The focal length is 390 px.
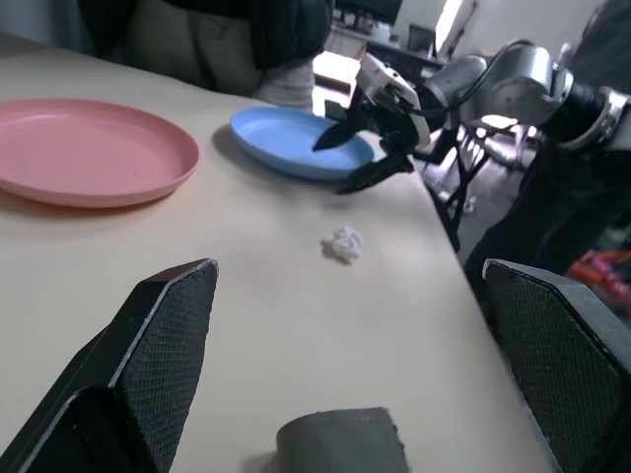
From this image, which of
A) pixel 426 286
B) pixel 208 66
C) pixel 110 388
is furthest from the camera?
pixel 208 66

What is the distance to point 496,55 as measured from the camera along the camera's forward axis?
39.1 cm

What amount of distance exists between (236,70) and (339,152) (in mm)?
368

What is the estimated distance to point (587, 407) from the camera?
0.209 feet

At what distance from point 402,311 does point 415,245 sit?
10.9cm

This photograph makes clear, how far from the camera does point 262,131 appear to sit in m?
0.527

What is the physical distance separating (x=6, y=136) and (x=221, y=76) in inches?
19.60

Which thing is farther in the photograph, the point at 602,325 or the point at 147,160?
the point at 147,160

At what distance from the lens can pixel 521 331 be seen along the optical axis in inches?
3.33

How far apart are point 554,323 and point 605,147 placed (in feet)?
1.401

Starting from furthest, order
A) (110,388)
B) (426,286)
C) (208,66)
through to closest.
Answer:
(208,66) → (426,286) → (110,388)

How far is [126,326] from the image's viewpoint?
6.5cm

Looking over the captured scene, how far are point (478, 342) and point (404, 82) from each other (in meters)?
0.246

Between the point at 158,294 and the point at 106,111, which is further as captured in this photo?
the point at 106,111

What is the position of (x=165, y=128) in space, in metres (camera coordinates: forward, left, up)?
(0.414, 0.163, 0.118)

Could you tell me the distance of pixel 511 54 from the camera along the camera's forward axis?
376mm

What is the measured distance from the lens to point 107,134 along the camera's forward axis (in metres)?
0.396

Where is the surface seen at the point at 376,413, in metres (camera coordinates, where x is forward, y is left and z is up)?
(0.186, -0.028, -0.084)

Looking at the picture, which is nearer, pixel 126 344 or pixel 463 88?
pixel 126 344

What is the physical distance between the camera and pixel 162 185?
1.045 ft

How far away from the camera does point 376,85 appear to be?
38.1 centimetres

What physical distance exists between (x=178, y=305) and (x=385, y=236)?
1.093 feet

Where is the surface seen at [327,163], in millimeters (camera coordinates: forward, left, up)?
(502, -14, 98)
